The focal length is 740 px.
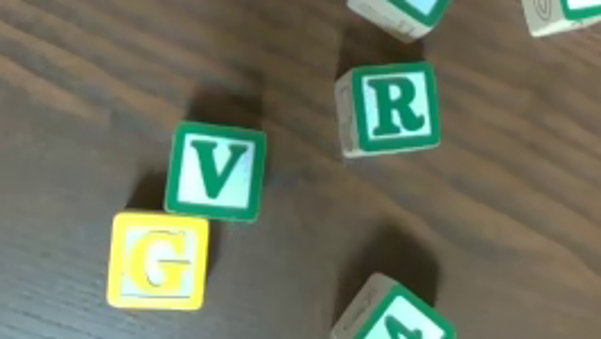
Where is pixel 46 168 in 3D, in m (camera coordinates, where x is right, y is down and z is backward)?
(-0.089, 0.000, -0.269)

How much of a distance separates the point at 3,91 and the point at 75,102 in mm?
24

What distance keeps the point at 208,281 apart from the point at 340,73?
93mm

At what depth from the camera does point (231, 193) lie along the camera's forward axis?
0.808ft

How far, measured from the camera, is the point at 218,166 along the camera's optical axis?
0.25 m

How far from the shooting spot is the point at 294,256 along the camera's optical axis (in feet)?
0.92

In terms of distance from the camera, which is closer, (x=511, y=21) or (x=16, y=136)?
(x=16, y=136)

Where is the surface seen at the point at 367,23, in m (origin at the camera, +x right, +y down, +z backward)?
(0.027, -0.057, -0.285)

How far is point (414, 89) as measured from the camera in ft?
0.84

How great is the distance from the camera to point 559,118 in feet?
0.97

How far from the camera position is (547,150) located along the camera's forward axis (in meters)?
0.29

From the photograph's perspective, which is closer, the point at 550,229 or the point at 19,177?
the point at 19,177

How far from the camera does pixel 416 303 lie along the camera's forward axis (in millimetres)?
255

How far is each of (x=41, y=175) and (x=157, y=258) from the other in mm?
58

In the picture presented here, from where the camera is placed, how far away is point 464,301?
288mm

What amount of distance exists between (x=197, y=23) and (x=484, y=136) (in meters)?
0.12

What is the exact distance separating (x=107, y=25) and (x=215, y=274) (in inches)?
3.87

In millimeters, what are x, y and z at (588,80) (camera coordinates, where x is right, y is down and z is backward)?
(121, -37, -297)

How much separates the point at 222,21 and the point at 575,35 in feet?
0.47

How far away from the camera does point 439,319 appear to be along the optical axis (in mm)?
256
